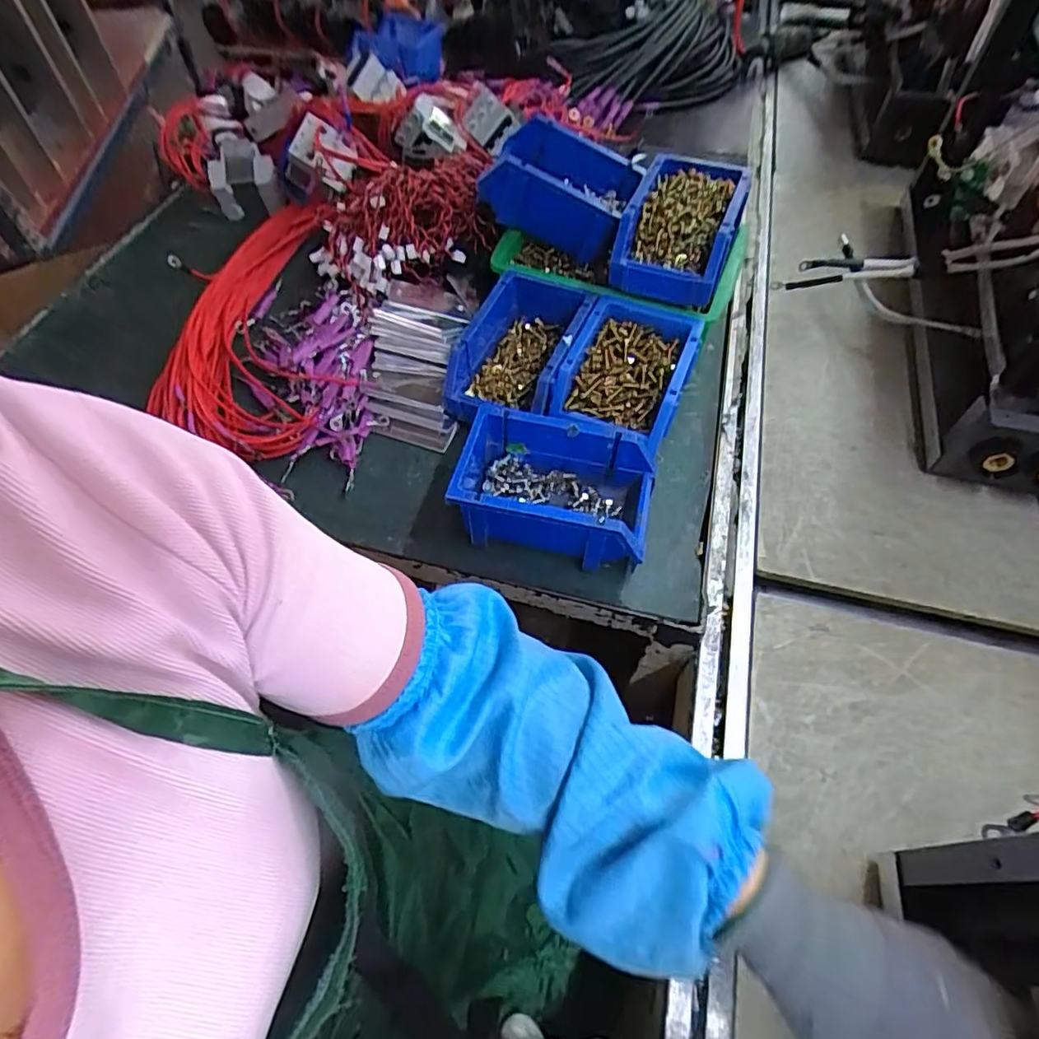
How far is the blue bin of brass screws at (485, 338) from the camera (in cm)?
58.8
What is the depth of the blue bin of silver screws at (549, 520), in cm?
50.5
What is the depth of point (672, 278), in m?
0.568
